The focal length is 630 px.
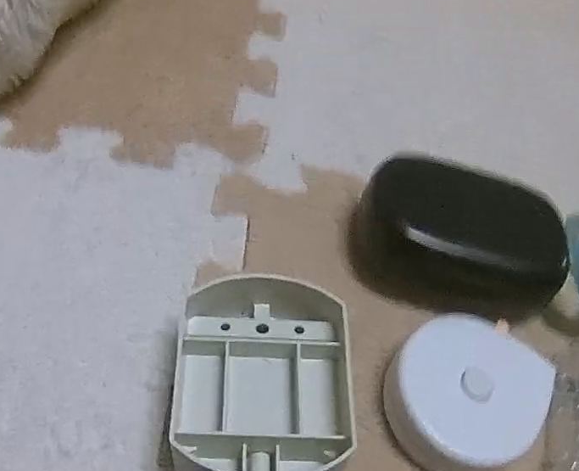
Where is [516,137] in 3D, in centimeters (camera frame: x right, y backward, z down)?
(11.0, -29.5, -5.1)

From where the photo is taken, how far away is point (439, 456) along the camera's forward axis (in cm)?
17.4

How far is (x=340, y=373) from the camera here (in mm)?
154

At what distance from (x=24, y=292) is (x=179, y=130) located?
0.09 m

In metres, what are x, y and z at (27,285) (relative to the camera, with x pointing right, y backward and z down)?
(-0.086, -0.195, 0.014)

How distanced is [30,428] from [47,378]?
0.02 metres

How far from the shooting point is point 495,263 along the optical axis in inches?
8.02

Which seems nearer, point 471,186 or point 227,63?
point 471,186

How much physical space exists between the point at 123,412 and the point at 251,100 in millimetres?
149

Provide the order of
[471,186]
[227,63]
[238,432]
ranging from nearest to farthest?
[238,432]
[471,186]
[227,63]

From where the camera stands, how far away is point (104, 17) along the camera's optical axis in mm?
295

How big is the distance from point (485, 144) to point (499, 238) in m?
0.09

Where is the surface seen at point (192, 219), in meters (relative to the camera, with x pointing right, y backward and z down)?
(-0.034, -0.224, -0.006)

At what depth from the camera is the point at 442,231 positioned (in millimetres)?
204

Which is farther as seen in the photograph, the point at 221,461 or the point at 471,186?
the point at 471,186

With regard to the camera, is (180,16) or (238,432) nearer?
(238,432)

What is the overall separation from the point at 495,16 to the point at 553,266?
0.23 m

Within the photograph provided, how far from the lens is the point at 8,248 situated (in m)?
0.20

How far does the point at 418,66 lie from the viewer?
1.031 feet

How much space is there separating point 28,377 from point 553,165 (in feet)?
0.82

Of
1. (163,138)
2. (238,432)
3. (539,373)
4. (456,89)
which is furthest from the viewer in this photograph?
(456,89)

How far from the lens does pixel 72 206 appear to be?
0.22 meters

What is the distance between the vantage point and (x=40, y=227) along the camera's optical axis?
0.21 m
